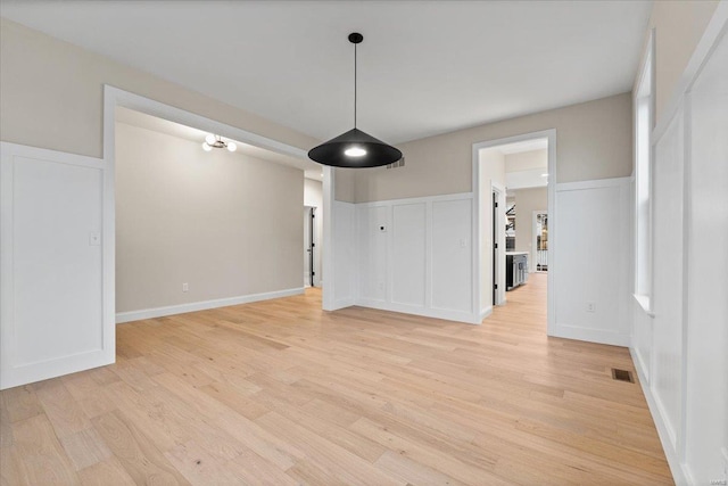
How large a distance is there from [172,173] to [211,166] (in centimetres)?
65

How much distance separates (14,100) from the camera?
2.38 meters

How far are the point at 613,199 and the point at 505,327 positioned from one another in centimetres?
198

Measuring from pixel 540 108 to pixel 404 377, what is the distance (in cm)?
355

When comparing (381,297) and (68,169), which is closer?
(68,169)

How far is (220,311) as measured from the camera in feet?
16.9

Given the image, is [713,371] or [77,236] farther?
[77,236]

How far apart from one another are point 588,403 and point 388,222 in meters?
3.64

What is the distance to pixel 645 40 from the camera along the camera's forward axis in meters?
2.48

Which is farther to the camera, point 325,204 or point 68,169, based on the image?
point 325,204

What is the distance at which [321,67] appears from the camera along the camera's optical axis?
118 inches

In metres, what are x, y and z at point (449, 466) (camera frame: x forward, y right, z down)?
(1.54, 0.43, 1.11)

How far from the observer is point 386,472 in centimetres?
149

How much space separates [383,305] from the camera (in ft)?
17.5

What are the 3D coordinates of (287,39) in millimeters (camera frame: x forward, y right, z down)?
(2576, -638, -1691)

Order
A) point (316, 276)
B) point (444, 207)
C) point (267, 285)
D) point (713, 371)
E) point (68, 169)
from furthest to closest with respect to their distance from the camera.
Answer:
point (316, 276), point (267, 285), point (444, 207), point (68, 169), point (713, 371)

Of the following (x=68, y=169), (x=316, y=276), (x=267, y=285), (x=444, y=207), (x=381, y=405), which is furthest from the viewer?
(x=316, y=276)

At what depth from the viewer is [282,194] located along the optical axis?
6.58m

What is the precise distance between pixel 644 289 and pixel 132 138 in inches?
253

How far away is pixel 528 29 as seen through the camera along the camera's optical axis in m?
2.42

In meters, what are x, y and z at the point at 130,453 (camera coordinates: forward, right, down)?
(1.62, -1.22, 1.10)

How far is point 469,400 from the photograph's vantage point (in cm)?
221

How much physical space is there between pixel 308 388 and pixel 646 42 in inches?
148
